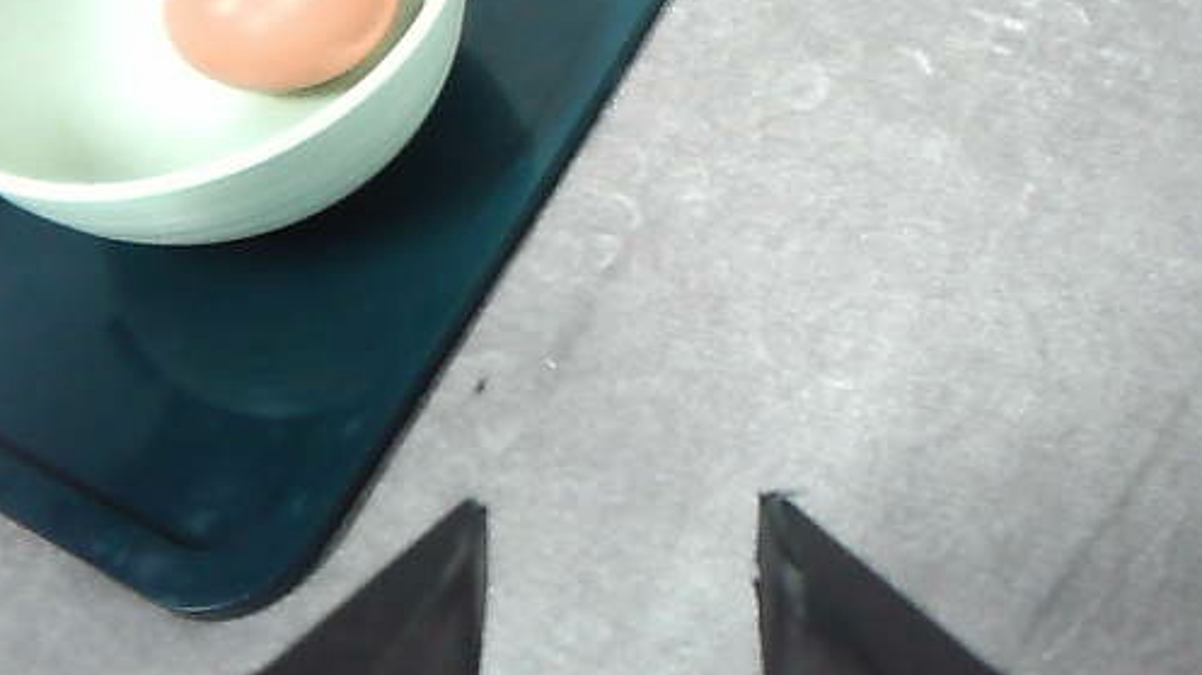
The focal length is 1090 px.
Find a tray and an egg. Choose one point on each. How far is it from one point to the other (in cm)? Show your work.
Tray: pixel (180, 412), depth: about 25.5 cm
Egg: pixel (284, 1), depth: about 25.8 cm
Offset in the image plane: about 9.9 cm
Depth offset = 25.8 - 25.5 = 0.3 cm
Total distance = sqrt(offset in the image plane^2 + depth offset^2) = sqrt(9.9^2 + 0.3^2) = 9.9 cm
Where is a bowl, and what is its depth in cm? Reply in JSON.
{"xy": [35, 73], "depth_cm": 26.7}
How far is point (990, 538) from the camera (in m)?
0.23
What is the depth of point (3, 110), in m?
0.25
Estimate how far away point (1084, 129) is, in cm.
27.5
